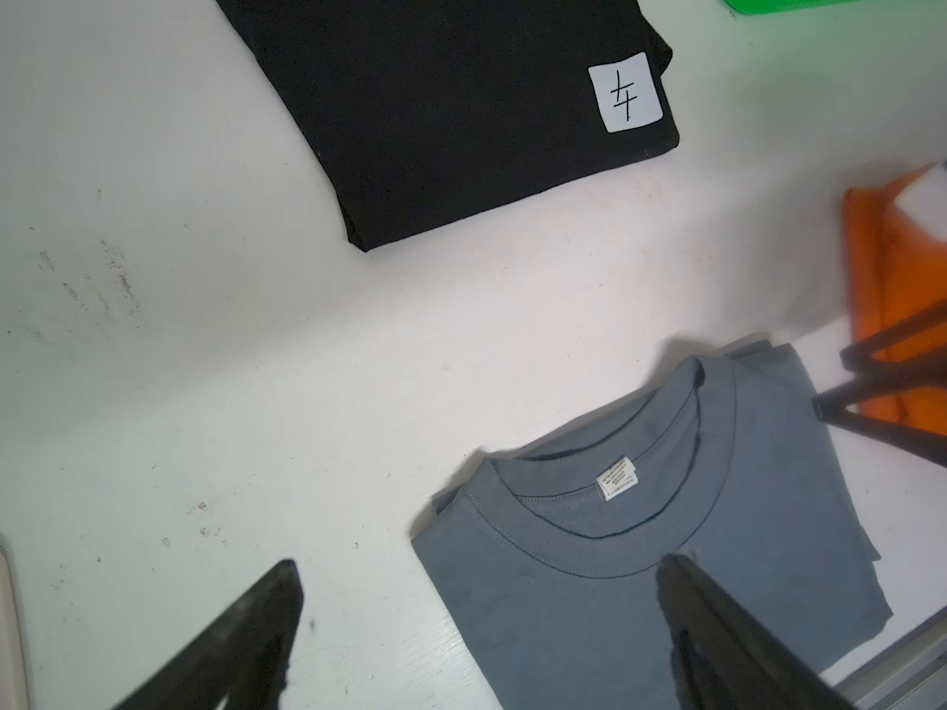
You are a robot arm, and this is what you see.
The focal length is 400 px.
the black t-shirt at (443, 99) horizontal side vs hand: left
fingertip-to-slate grey-blue t-shirt at (541, 558) lateral offset: 37 millimeters right
the black t-shirt at (443, 99) along-axis offset from fingertips: 265 millimeters
the slate grey-blue t-shirt at (541, 558) depth value: 263 millimeters
